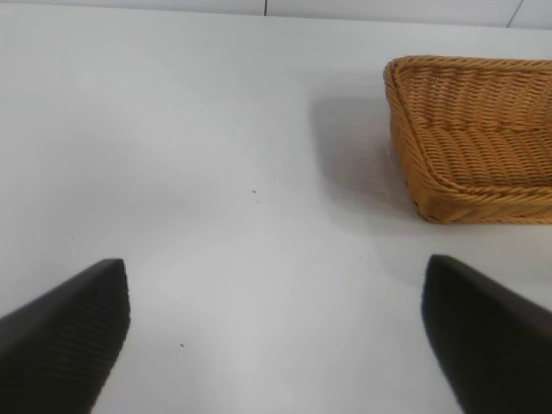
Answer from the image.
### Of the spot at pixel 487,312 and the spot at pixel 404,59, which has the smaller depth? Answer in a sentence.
The spot at pixel 487,312 is nearer.

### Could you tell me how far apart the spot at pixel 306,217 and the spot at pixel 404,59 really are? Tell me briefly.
Close to 200 mm.

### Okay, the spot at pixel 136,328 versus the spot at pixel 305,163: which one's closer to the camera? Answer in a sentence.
I'd say the spot at pixel 136,328.

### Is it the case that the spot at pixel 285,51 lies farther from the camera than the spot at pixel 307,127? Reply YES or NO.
YES

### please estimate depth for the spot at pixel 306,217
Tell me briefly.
Roughly 447 mm.

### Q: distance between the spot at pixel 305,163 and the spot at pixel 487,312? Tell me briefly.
Roughly 403 mm in a straight line.

